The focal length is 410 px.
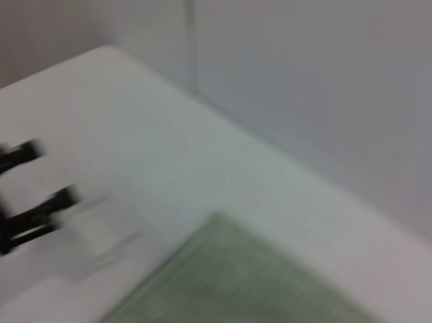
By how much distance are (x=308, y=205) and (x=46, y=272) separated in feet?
1.006

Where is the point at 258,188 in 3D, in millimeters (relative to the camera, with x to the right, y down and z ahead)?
(48, 34, 522)

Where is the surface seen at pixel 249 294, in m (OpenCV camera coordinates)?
(0.029, 0.136, 0.419)

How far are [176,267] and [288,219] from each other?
0.148 meters

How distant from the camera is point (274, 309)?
0.410 m

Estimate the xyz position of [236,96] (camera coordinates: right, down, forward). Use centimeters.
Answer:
(2.2, -9.2, 57.0)

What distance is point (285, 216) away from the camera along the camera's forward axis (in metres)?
0.495

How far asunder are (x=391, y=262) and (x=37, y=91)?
55.0cm

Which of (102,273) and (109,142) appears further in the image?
(109,142)

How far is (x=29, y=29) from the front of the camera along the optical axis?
0.969 meters

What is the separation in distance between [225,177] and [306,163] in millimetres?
112

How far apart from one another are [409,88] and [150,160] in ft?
1.058

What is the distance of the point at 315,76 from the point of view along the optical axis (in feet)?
1.460

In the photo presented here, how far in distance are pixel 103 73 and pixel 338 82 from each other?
0.402m

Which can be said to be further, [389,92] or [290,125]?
[290,125]

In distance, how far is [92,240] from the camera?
46.0 centimetres

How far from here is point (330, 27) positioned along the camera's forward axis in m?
0.398

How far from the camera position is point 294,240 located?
0.472 metres

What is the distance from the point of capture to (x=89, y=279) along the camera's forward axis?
0.429 meters

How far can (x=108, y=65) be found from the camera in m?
0.687

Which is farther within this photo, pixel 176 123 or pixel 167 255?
pixel 176 123
